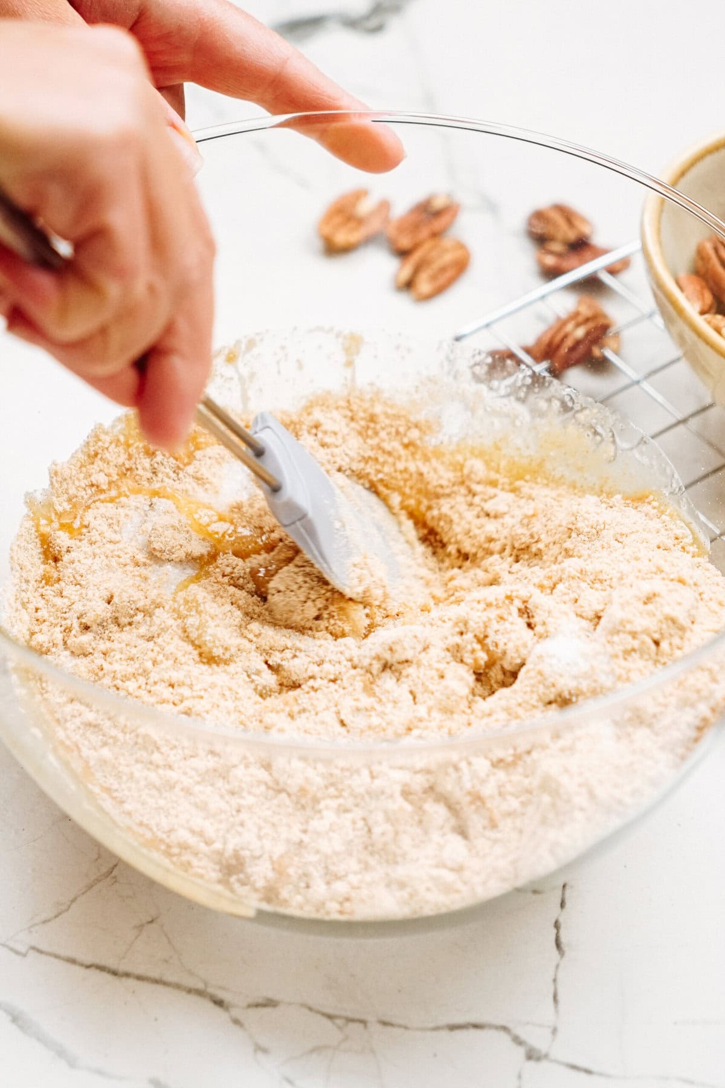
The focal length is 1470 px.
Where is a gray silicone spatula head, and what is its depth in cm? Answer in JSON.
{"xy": [331, 519], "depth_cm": 44.7}
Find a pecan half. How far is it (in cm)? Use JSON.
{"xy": [573, 258], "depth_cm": 50.2}
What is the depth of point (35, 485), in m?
0.46
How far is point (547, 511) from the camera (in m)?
0.46
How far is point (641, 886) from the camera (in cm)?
41.6
